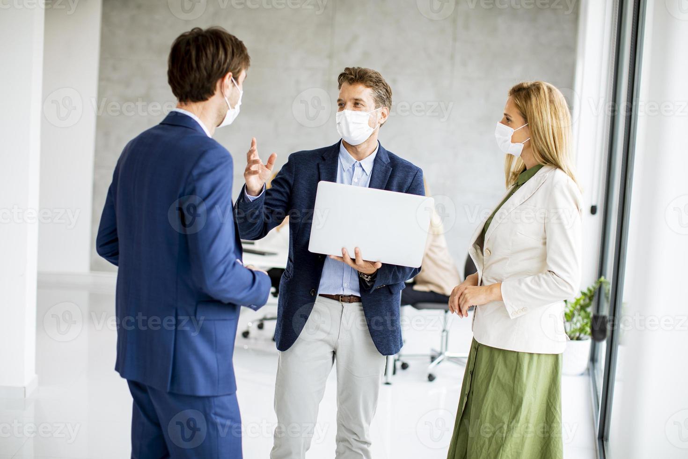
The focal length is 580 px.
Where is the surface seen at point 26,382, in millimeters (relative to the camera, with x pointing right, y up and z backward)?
(-1903, -920, -3475)

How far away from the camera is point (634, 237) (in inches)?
98.0

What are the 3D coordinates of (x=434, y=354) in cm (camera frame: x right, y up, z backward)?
(72, -99, -461)

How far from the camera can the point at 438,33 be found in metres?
6.49

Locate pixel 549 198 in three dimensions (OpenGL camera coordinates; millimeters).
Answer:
(656, 99, -1848)

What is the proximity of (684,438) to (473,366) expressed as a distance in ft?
2.48

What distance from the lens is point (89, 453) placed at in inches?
112

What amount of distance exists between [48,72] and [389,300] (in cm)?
573

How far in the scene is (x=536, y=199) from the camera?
1882mm

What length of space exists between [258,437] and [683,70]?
2.62 m

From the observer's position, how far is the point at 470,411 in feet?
6.68

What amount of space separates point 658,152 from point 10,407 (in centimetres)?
356

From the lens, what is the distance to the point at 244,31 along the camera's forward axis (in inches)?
256

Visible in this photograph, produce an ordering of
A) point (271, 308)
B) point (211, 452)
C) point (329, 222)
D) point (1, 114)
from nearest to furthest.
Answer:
1. point (211, 452)
2. point (329, 222)
3. point (1, 114)
4. point (271, 308)

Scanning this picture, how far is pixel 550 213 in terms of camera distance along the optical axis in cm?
185

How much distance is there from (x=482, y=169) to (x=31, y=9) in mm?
4751

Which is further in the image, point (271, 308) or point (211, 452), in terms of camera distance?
point (271, 308)

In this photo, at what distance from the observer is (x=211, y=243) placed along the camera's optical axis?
1.43 metres

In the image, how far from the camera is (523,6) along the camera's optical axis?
21.0ft

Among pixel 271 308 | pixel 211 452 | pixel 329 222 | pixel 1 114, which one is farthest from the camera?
pixel 271 308

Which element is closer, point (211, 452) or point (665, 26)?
point (211, 452)

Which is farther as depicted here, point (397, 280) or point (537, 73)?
point (537, 73)

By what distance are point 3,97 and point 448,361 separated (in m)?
3.57
